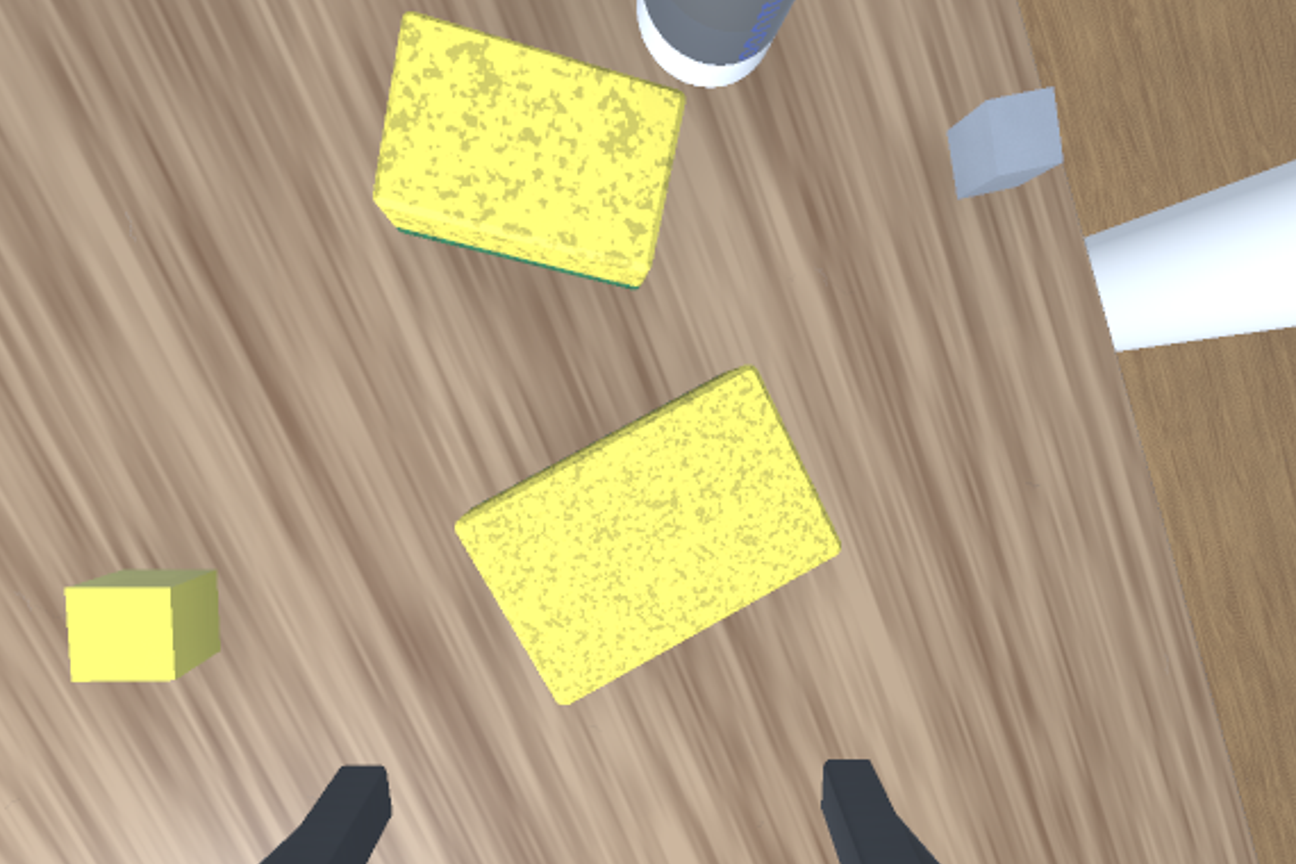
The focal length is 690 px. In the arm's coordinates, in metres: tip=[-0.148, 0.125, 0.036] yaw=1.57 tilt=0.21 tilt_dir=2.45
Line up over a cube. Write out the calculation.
Cube: at (1006, 142)
Going straight down, the gripper lands at: (585, 623)
Offset right in the picture ≈ 0.147 m
Offset up in the picture ≈ 0.159 m
Picture right, in the arm's axes = (cos(yaw), sin(yaw)) = (cos(1.57), sin(1.57)) = (0.001, 1.000)
Picture up, in the arm's axes = (-sin(yaw), cos(yaw)) = (-1.000, 0.001)
Move = offset right · picture right + offset up · picture up = 0.147 · (0.001, 1.000) + 0.159 · (-1.000, 0.001) = (-0.159, 0.147) m
Target = tip + move = (-0.148, 0.125) + (-0.159, 0.147) = (-0.307, 0.272) m
Length of the move = √((-0.159)² + 0.147²) = 0.217 m
Already lined up (within 0.02 m)? 0.217 ≥ 0.02, so no
